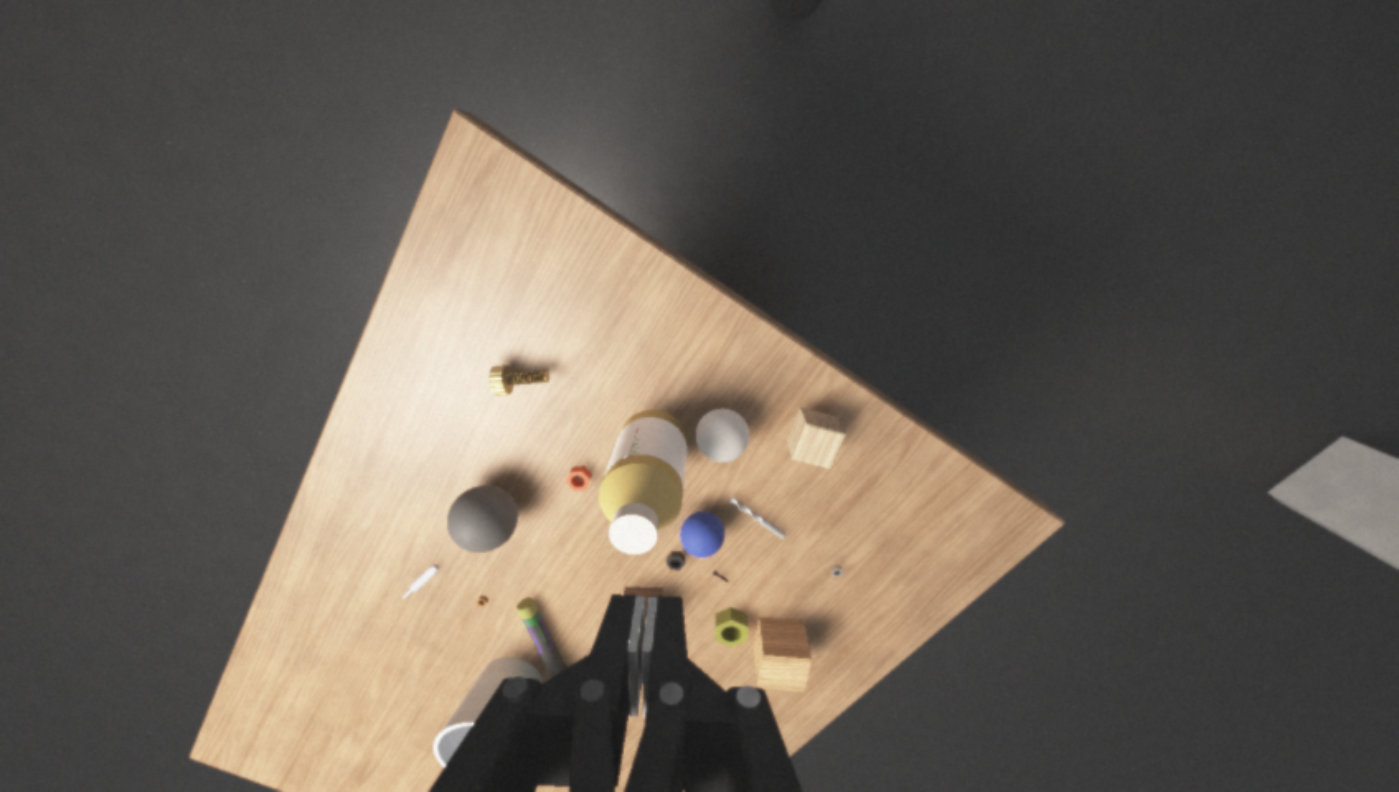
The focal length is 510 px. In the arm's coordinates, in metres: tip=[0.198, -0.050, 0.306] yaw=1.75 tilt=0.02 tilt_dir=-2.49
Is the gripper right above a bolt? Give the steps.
Bolt: at (508, 378)
Going straight down, the gripper lands at: (690, 327)
Gap right in the image ≈ -0.141 m
Gap up in the image ≈ -0.043 m
Image right, in the arm's axes = (cos(yaw), sin(yaw)) = (cos(1.75), sin(1.75)) = (-0.178, 0.984)
Image up, in the arm's axes = (-sin(yaw), cos(yaw)) = (-0.984, -0.178)
Move = gap right × image right + gap up × image up = -0.141 × (-0.178, 0.984) + (-0.043) × (-0.984, -0.178) = (0.067, -0.131) m
New position = tip + move = (0.198, -0.050) + (0.067, -0.131) = (0.265, -0.181) m
Distance to move = √(0.067² + (-0.131)²) = 0.147 m
Lined up (within 0.02 m)? 0.147 ≥ 0.02, so no
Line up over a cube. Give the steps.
Cube: at (815, 438)
Going straight down, the gripper lands at: (690, 327)
Gap right in the image ≈ 0.100 m
Gap up in the image ≈ -0.074 m
Image right, in the arm's axes = (cos(yaw), sin(yaw)) = (cos(1.75), sin(1.75)) = (-0.178, 0.984)
Image up, in the arm's axes = (-sin(yaw), cos(yaw)) = (-0.984, -0.178)
Move = gap right × image right + gap up × image up = 0.100 × (-0.178, 0.984) + (-0.074) × (-0.984, -0.178) = (0.055, 0.112) m
New position = tip + move = (0.198, -0.050) + (0.055, 0.112) = (0.253, 0.062) m
Distance to move = √(0.055² + 0.112²) = 0.125 m
Lined up to begin with (within 0.02 m)? 0.125 ≥ 0.02, so no
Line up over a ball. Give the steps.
Ball: at (723, 434)
Going straight down, the gripper lands at: (690, 327)
Gap right in the image ≈ 0.029 m
Gap up in the image ≈ -0.071 m
Image right, in the arm's axes = (cos(yaw), sin(yaw)) = (cos(1.75), sin(1.75)) = (-0.178, 0.984)
Image up, in the arm's axes = (-sin(yaw), cos(yaw)) = (-0.984, -0.178)
Move = gap right × image right + gap up × image up = 0.029 × (-0.178, 0.984) + (-0.071) × (-0.984, -0.178) = (0.065, 0.041) m
New position = tip + move = (0.198, -0.050) + (0.065, 0.041) = (0.263, -0.009) m
Distance to move = √(0.065² + 0.041²) = 0.077 m
Lined up to begin with (within 0.02 m)? 0.077 ≥ 0.02, so no
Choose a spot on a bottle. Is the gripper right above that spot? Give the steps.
Bottle: at (644, 479)
Going straight down, the gripper lands at: (690, 327)
Gap right in the image ≈ -0.025 m
Gap up in the image ≈ -0.078 m
Image right, in the arm's axes = (cos(yaw), sin(yaw)) = (cos(1.75), sin(1.75)) = (-0.178, 0.984)
Image up, in the arm's axes = (-sin(yaw), cos(yaw)) = (-0.984, -0.178)
Move = gap right × image right + gap up × image up = -0.025 × (-0.178, 0.984) + (-0.078) × (-0.984, -0.178) = (0.081, -0.011) m
New position = tip + move = (0.198, -0.050) + (0.081, -0.011) = (0.279, -0.061) m
Distance to move = √(0.081² + (-0.011)²) = 0.082 m
Lined up (within 0.02 m)? 0.082 ≥ 0.02, so no
